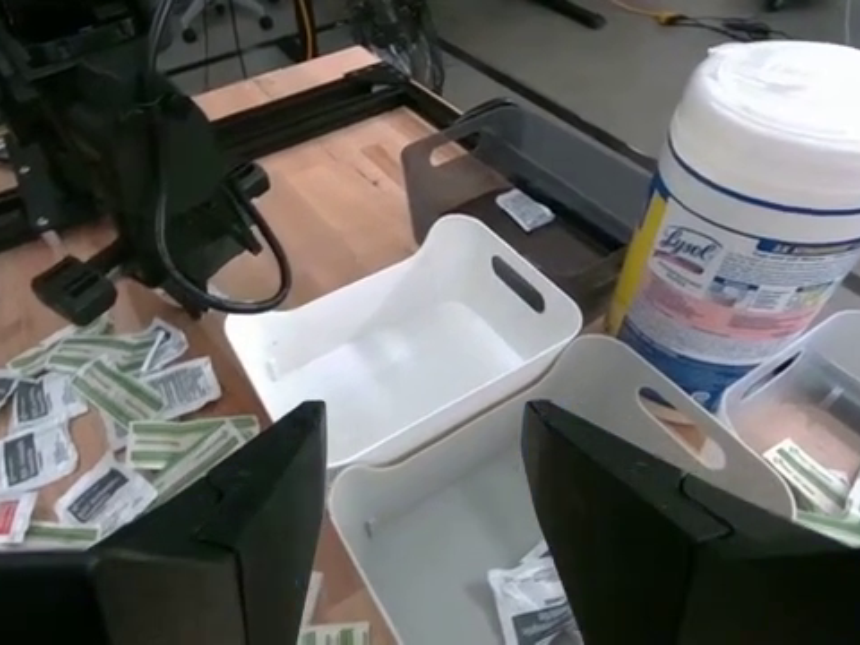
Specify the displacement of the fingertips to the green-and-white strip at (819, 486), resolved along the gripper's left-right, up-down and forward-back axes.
Estimate: 25.1 cm right, 15.6 cm down and 19.0 cm forward.
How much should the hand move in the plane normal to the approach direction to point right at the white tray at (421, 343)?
The sideways and vertical offset from the gripper's axis to the white tray at (421, 343) is 2.2 cm right and 11.5 cm down.
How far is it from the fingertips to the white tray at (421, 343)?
It's 33.4 cm.
